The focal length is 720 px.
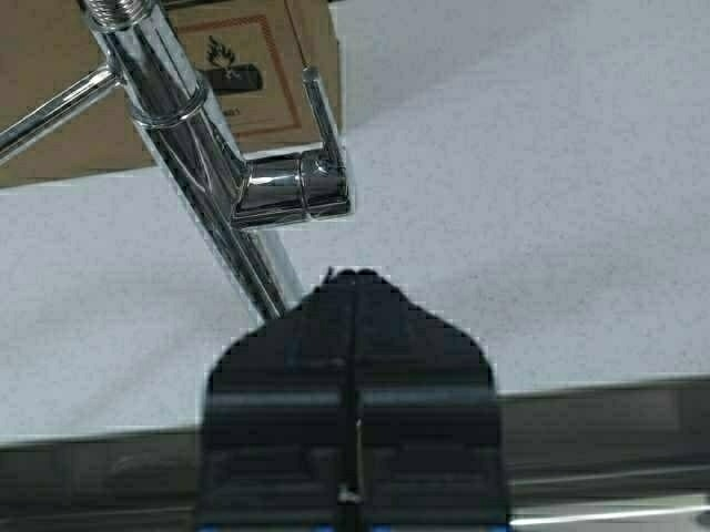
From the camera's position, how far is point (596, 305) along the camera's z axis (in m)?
0.506

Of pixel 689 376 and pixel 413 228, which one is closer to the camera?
pixel 689 376

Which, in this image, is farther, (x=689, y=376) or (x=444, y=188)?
(x=444, y=188)

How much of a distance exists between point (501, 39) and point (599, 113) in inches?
5.17

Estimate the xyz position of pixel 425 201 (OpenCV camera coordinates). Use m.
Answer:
(0.033, -0.039, 0.581)

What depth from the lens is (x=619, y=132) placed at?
591 mm

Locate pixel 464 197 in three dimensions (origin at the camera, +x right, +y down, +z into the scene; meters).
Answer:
(0.064, -0.041, 0.577)

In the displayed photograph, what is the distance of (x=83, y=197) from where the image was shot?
2.109ft

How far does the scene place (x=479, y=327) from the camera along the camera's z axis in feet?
1.673

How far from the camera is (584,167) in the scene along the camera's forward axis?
0.576m

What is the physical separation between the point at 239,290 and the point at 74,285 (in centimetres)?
23.6

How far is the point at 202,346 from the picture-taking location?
1.758 feet

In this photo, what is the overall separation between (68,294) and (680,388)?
0.472m

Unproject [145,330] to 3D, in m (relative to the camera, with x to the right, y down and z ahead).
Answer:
(-0.185, 0.064, 0.551)

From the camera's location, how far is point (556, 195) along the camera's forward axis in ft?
1.853

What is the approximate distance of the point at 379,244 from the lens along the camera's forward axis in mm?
564

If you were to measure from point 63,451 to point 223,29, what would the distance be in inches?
13.24

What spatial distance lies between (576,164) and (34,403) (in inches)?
18.03

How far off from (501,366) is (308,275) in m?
0.166

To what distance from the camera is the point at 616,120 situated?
599mm

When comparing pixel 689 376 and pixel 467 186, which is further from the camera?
pixel 467 186
